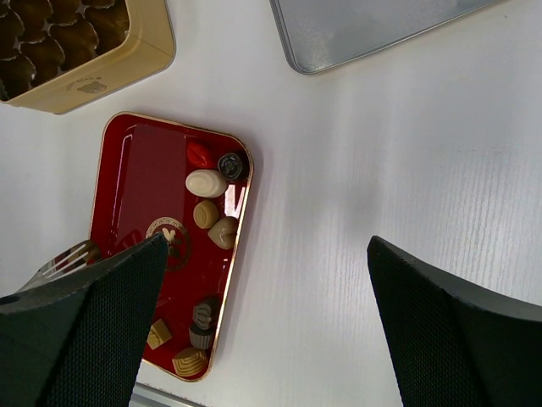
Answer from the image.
* **TCP approach distance the red tray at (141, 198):** 0.139 meters.
* **the red tray lateral offset from jaws:** 0.132 meters to the left.
* **the gold box at (146, 52) ahead of fingertips along the gripper's axis:** 0.199 meters.
* **the gold box at (146, 52) left or right of hand:** Left.
